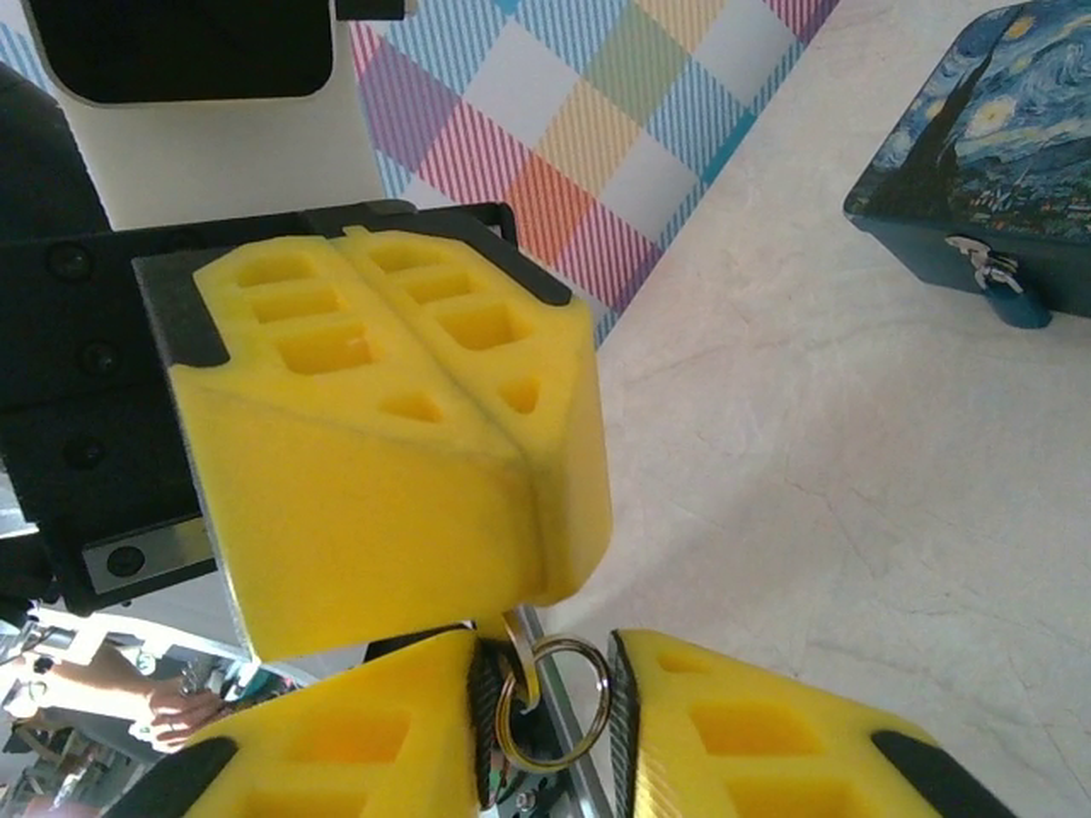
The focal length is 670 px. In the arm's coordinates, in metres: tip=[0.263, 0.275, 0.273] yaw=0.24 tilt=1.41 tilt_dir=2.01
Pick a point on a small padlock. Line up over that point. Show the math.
Small padlock: at (1003, 287)
Where the gripper would land: (548, 663)
Error right in the picture ≈ 0.080 m
Error up in the picture ≈ 0.242 m
Picture right, in the arm's axes = (cos(yaw), sin(yaw)) = (cos(0.24), sin(0.24)) = (0.971, 0.238)
Picture up, in the arm's axes = (-sin(yaw), cos(yaw)) = (-0.238, 0.971)
Move = error right × picture right + error up × picture up = 0.080 × (0.971, 0.238) + 0.242 × (-0.238, 0.971) = (0.020, 0.254) m
Target = tip + move = (0.263, 0.275) + (0.020, 0.254) = (0.283, 0.529) m
Distance to move = √(0.020² + 0.254²) = 0.255 m
Already lined up (within 0.02 m)? 0.255 ≥ 0.02, so no
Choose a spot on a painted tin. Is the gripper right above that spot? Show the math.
Painted tin: at (1006, 154)
Where the gripper would land: (548, 663)
Error right in the picture ≈ 0.116 m
Error up in the picture ≈ 0.263 m
Picture right, in the arm's axes = (cos(yaw), sin(yaw)) = (cos(0.24), sin(0.24)) = (0.971, 0.238)
Picture up, in the arm's axes = (-sin(yaw), cos(yaw)) = (-0.238, 0.971)
Move = error right × picture right + error up × picture up = 0.116 × (0.971, 0.238) + 0.263 × (-0.238, 0.971) = (0.050, 0.283) m
Target = tip + move = (0.263, 0.275) + (0.050, 0.283) = (0.313, 0.558) m
Distance to move = √(0.050² + 0.283²) = 0.287 m
Lined up (within 0.02 m)? 0.287 ≥ 0.02, so no
